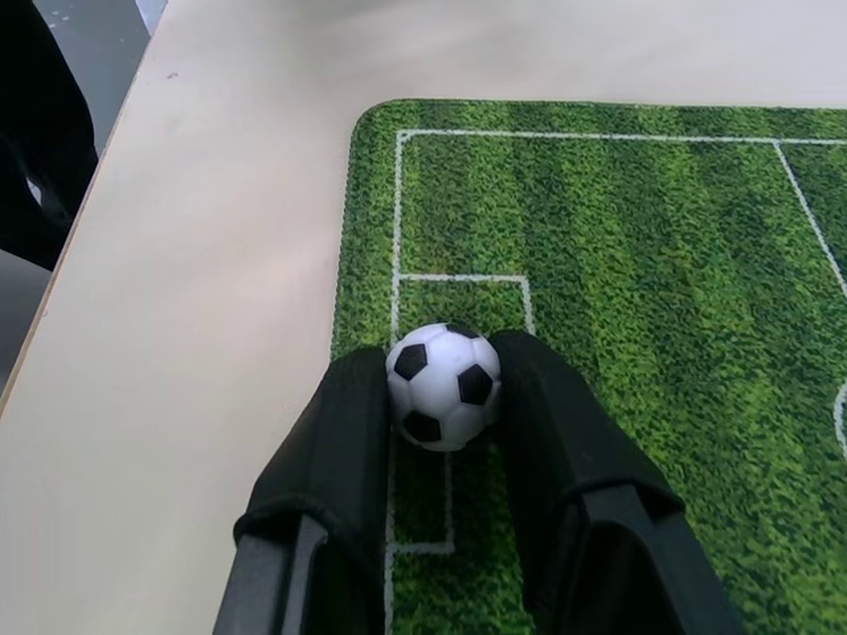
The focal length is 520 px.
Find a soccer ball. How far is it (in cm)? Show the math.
Pixel: (445, 385)
Opposite edges: (439, 323), (450, 452)
Apparent size = sqrt((450 - 439)^2 + (452 - 323)^2) = 129 px
True size ≈ 2.1 cm
Depth = focal length * true size / apparent size = 520 * 2.1 / 129 = 8.5 cm
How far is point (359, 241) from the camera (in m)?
0.12
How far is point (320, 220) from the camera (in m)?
0.12
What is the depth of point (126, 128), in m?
0.14
